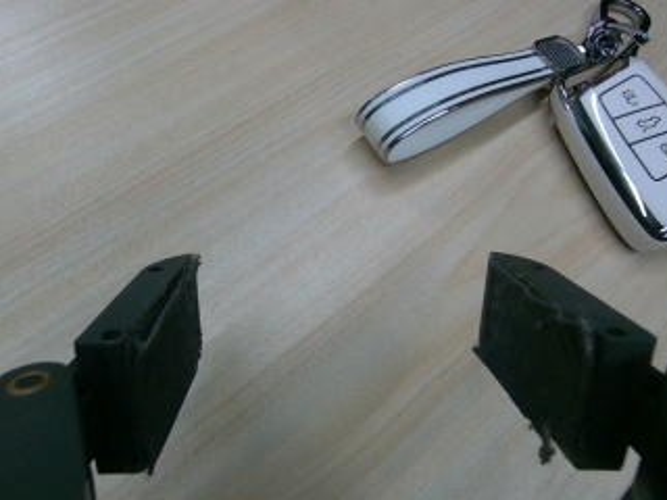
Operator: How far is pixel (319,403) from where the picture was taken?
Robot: Around 11.6 centimetres
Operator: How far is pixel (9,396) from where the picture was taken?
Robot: Around 5.8 centimetres
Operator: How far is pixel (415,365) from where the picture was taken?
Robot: Around 12.3 centimetres
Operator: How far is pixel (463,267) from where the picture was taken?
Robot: Around 13.8 centimetres
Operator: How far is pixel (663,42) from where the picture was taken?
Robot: Around 19.3 centimetres
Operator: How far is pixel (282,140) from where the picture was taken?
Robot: Around 14.9 centimetres
